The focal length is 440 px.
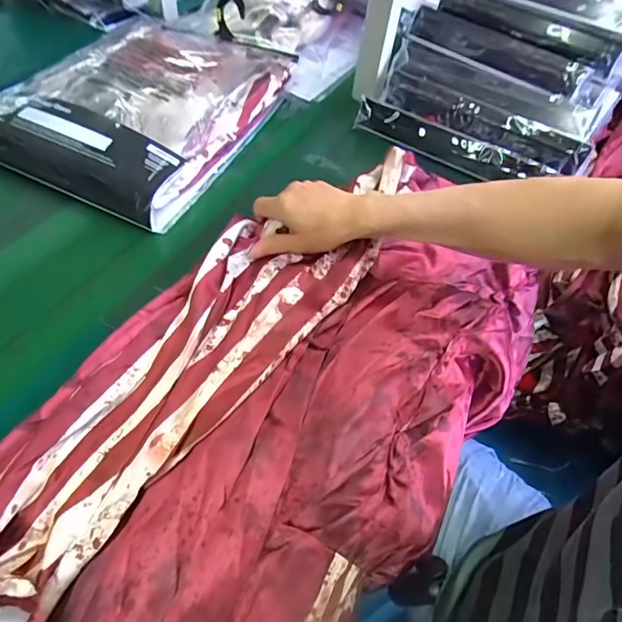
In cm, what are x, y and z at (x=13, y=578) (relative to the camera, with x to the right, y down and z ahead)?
(-20.7, 18.6, 29.2)

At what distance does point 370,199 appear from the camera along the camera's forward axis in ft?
1.568

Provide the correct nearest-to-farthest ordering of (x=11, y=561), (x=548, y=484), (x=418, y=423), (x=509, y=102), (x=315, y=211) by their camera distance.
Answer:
(x=11, y=561) → (x=418, y=423) → (x=315, y=211) → (x=509, y=102) → (x=548, y=484)

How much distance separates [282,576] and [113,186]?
0.479 m

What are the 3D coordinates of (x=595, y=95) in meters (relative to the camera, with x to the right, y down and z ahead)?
(0.452, -0.342, 0.734)

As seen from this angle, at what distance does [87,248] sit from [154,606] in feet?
1.424

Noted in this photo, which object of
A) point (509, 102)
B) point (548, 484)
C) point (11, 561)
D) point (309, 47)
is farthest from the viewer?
point (548, 484)

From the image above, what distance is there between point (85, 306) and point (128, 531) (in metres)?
0.330

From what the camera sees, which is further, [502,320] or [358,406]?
[502,320]

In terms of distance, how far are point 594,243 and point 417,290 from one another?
162mm

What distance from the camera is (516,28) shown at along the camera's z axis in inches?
28.63

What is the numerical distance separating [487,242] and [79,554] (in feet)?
1.460

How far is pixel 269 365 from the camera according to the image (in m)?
0.418

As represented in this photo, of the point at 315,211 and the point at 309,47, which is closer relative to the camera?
the point at 315,211

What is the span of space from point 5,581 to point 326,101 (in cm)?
75.7

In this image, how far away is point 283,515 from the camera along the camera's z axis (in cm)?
33.3

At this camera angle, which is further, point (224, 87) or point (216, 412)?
point (224, 87)

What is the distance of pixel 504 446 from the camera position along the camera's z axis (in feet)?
4.030

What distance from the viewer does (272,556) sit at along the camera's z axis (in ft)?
1.050

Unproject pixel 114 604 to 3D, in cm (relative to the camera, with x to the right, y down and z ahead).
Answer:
(-13.9, 20.8, 29.9)

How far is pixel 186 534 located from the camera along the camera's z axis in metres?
0.326

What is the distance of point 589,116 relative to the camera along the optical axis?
58.4 centimetres

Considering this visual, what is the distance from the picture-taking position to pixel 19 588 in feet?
0.944
